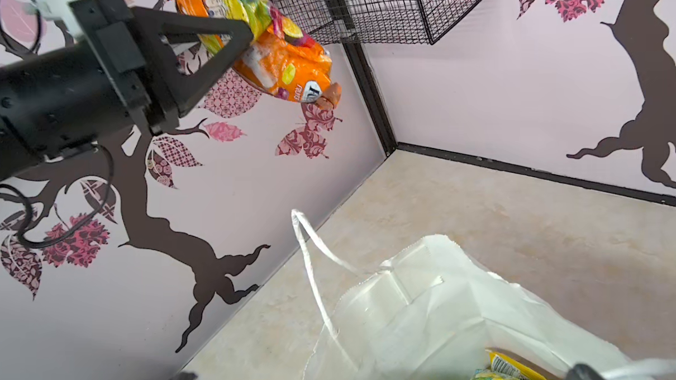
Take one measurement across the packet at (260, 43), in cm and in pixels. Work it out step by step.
Physical size ≈ 6.0 cm
Edge pixels: (237, 71), (284, 16)
Apparent size = √((284 − 237)² + (71 − 16)²) = 72 px
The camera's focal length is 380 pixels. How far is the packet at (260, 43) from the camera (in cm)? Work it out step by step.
Depth = focal length × physical size / apparent size = 380 × 6.0 / 72 = 31.7 cm
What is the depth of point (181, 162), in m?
0.691
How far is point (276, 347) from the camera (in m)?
0.640
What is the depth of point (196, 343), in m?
0.767
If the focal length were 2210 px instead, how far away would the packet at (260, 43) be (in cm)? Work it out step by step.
Depth = focal length × physical size / apparent size = 2210 × 6.0 / 72 = 184.2 cm
